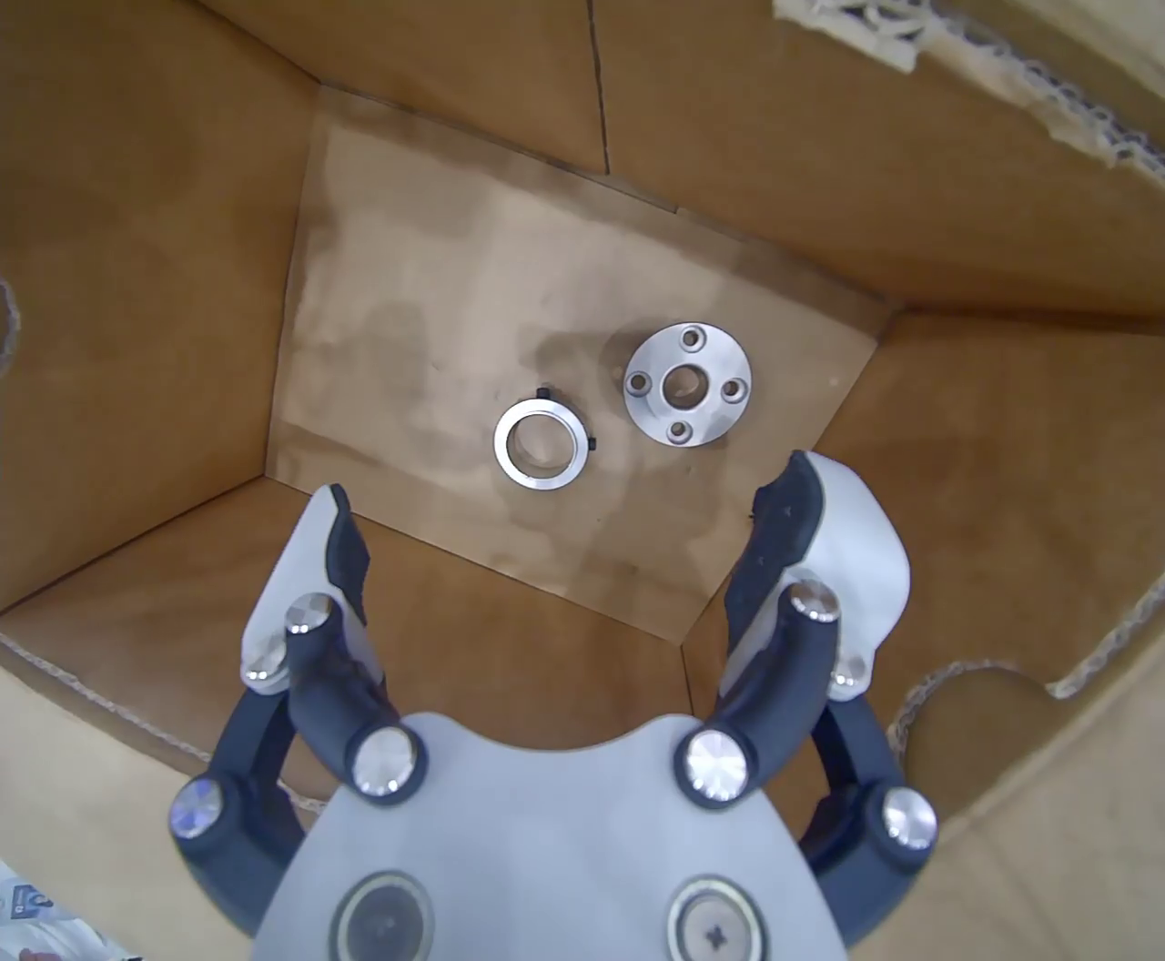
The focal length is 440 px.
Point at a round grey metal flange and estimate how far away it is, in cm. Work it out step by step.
Location: (689, 379)
Endpoints: (642, 429), (733, 338)
Size in pixels = sqrt((733 - 642)^2 + (429 - 338)^2) = 129 px
Actual size: about 5.6 cm
Distance = focal length * actual size / size in pixels = 440 * 5.6 / 129 = 19.1 cm
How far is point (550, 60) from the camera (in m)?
0.102
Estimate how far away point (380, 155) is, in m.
0.197
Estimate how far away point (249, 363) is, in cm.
22.2
